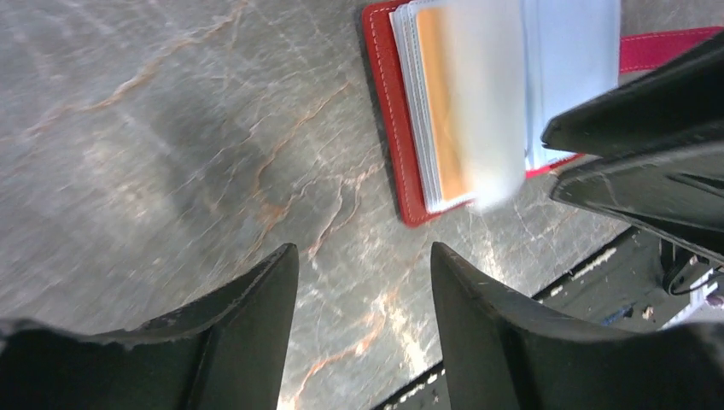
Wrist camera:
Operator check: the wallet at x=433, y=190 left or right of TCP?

right

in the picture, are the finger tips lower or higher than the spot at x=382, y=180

lower

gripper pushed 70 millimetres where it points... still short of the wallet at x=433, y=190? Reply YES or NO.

NO

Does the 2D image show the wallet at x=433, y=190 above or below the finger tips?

above

